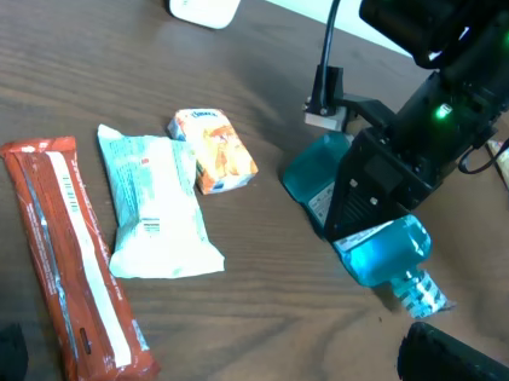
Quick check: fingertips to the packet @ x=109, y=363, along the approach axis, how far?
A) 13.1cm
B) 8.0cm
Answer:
B
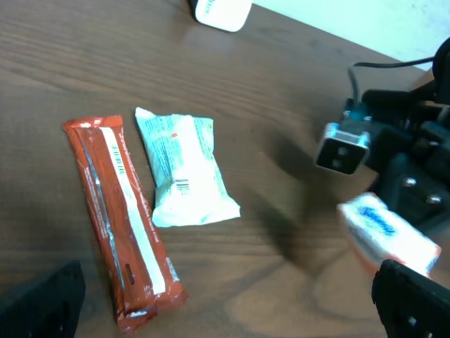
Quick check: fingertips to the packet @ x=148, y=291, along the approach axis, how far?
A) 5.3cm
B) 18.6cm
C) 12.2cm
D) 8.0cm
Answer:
D
